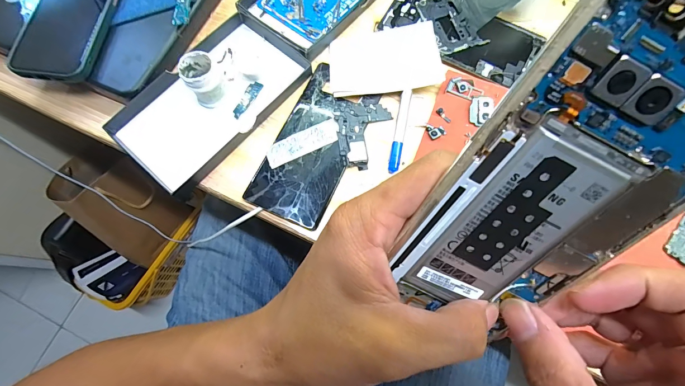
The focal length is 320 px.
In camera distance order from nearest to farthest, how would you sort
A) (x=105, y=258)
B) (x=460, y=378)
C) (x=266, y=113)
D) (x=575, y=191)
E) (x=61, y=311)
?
(x=575, y=191) < (x=266, y=113) < (x=460, y=378) < (x=105, y=258) < (x=61, y=311)

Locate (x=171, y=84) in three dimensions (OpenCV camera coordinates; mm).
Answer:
(-167, -106, 309)

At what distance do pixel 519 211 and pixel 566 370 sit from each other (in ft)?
0.208

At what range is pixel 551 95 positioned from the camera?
9.5cm

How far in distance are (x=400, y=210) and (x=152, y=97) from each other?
28.9cm

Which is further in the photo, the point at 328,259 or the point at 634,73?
the point at 328,259

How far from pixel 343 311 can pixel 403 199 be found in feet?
0.167

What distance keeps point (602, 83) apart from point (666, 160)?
3.6cm

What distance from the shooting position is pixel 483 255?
0.430 feet

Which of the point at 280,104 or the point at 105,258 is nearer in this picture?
the point at 280,104

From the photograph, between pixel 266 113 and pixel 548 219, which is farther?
pixel 266 113

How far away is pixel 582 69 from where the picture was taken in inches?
3.51

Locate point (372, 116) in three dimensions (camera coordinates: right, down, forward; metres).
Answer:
(0.029, -0.072, 0.296)

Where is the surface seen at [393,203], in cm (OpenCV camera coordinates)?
(2.1, 0.4, 12.8)

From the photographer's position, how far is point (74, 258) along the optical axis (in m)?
0.781

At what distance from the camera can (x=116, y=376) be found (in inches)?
7.09

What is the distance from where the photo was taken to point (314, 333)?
130 millimetres

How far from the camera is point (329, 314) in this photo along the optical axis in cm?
12.8

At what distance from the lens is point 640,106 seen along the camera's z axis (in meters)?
0.091

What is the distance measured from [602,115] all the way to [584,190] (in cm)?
2.6

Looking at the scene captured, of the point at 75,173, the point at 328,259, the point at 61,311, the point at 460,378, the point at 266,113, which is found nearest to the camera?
the point at 328,259

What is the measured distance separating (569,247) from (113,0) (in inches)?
16.60

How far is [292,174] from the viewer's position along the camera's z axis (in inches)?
10.92
